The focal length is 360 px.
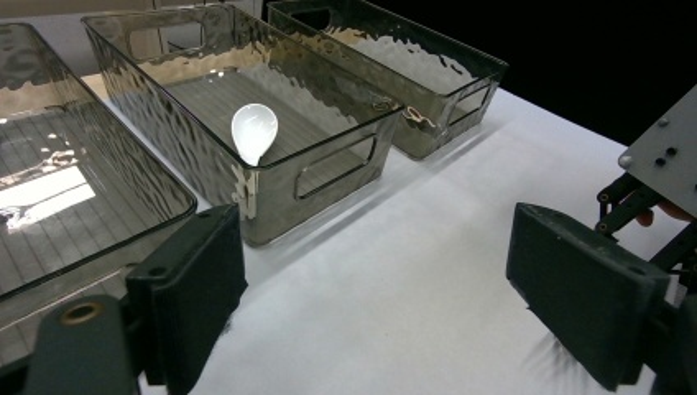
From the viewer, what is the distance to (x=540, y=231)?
8.1 cm

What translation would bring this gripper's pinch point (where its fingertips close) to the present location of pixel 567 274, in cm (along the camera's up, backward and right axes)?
(-0.8, 4.1, 3.5)

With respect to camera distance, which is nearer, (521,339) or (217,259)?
(217,259)

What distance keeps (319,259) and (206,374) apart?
10.3cm

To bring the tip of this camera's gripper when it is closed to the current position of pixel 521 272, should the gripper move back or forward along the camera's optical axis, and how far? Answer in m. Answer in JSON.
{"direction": "back", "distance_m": 0.027}

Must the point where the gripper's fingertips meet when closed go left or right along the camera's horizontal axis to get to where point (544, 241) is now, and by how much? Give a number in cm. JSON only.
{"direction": "right", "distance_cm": 3.4}

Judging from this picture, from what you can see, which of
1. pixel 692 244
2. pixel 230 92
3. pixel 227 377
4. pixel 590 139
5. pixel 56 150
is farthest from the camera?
pixel 590 139

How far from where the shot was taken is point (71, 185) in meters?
0.269

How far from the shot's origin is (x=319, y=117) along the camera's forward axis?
14.81 inches

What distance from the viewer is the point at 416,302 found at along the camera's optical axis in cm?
25.0

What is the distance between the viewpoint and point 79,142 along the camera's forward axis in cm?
30.3

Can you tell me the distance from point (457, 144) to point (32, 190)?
39.4cm

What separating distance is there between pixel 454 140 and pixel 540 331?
0.759 ft

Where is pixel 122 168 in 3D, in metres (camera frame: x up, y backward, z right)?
(0.022, -0.262, -0.167)

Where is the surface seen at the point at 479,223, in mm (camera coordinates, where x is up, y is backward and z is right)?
(-22, -320, 117)

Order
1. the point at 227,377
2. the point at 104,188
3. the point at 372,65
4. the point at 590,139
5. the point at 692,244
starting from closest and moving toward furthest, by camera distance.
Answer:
the point at 227,377
the point at 692,244
the point at 104,188
the point at 372,65
the point at 590,139

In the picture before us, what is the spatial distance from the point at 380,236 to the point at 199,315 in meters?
0.225

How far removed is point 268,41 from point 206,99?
92mm

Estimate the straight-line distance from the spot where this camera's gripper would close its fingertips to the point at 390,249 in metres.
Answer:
0.173

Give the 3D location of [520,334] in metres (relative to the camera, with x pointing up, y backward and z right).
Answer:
(-0.094, -0.244, 0.118)

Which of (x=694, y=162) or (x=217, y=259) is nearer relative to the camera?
(x=217, y=259)

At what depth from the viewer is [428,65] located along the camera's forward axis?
48.0 centimetres

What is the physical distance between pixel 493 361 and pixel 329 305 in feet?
0.366

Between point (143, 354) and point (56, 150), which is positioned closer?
point (143, 354)

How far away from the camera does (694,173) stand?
202 mm

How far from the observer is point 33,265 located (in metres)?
0.218

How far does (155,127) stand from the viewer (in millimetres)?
295
